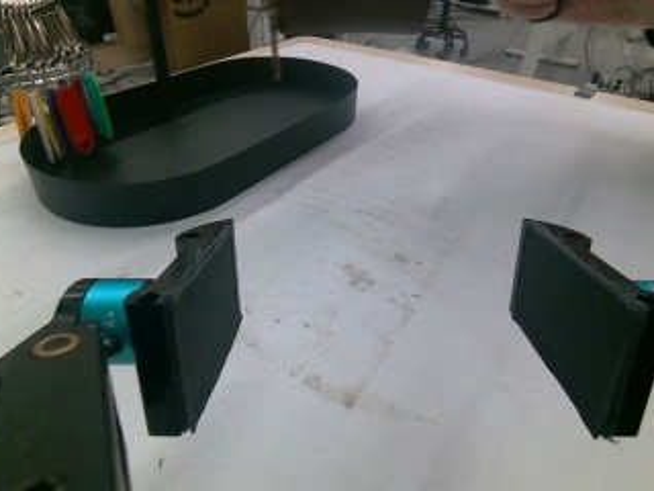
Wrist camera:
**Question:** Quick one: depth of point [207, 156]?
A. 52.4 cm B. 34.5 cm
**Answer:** B

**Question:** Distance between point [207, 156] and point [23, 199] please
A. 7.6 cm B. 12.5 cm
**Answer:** B

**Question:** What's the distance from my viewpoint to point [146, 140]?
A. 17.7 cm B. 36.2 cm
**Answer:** B

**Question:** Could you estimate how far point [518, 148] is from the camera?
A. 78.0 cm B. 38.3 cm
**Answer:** B

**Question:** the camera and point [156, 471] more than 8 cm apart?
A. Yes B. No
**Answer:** A

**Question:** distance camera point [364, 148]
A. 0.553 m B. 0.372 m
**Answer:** B

